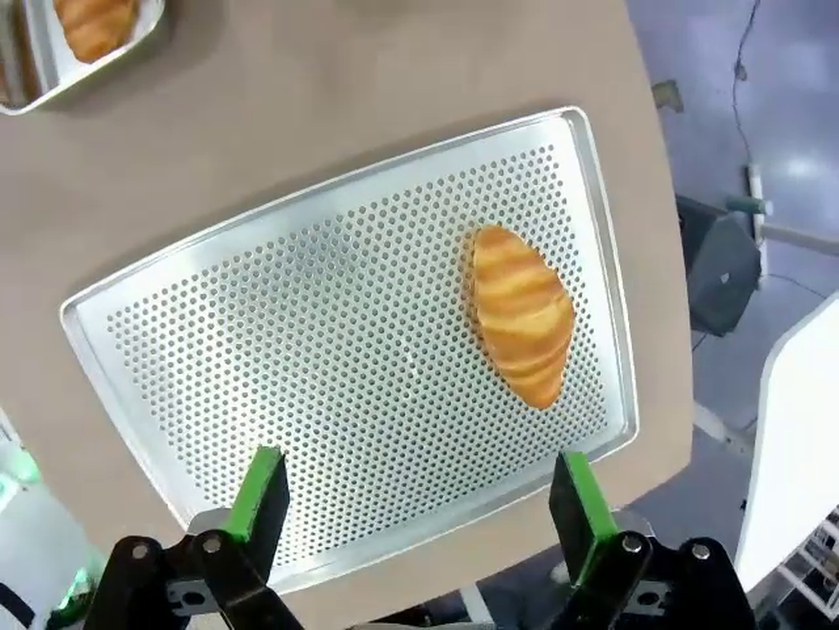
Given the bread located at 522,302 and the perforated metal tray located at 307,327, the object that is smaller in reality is the bread.
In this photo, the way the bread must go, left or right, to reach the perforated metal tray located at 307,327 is left.
